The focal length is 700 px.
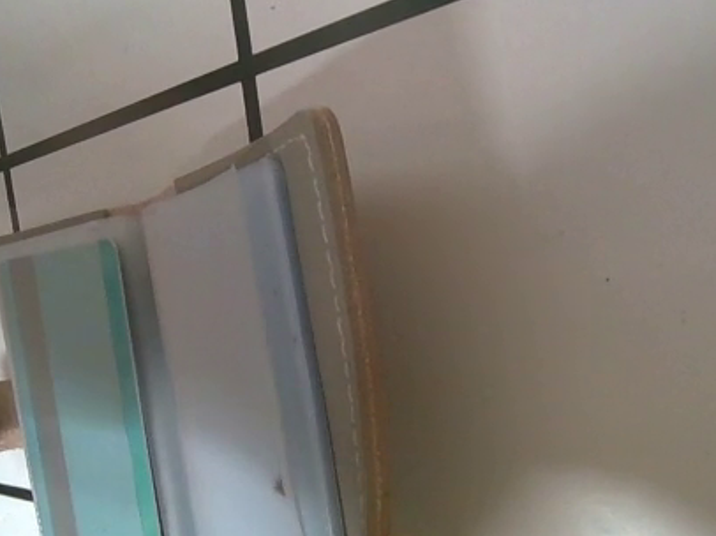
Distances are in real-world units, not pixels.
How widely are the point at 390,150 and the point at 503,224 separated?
2.4 cm

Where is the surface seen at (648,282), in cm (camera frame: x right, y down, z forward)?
(4.0, 0.2, 9.6)

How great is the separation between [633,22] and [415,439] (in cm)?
7.3

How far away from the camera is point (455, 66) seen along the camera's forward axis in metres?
0.111

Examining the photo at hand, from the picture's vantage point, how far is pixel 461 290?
0.113 meters

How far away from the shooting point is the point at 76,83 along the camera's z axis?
17.4 centimetres

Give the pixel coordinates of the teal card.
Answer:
(110,424)

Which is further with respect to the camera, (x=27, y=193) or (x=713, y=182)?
(x=27, y=193)

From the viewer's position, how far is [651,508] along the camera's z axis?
98mm

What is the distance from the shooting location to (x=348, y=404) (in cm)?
9.9

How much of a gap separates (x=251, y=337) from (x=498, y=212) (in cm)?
4.7

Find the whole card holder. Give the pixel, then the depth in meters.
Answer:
(251, 371), 0.122 meters

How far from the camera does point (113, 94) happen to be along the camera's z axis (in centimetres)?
16.5

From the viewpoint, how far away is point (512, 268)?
4.26 inches

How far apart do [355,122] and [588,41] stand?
42mm

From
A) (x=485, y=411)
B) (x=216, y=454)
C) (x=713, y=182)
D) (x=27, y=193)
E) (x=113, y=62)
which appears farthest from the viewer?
(x=27, y=193)

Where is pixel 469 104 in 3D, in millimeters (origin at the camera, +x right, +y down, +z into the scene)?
(17, -25, 110)

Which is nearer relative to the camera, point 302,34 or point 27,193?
point 302,34

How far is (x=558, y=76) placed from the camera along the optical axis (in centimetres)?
10.2
